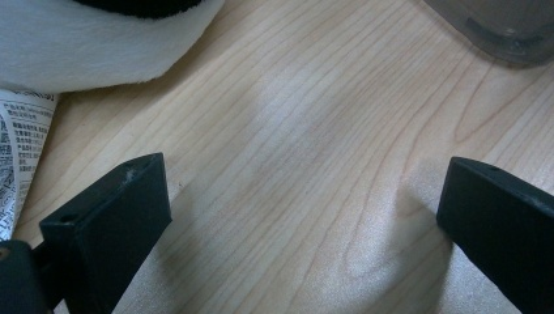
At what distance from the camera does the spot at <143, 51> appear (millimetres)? 87 millimetres
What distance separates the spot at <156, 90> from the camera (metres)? 0.119 metres
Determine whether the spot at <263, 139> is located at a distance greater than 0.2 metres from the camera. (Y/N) N
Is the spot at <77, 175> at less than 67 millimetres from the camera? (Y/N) N
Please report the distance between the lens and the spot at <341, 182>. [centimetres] 10.2 centimetres
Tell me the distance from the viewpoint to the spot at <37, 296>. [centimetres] 4.5 centimetres
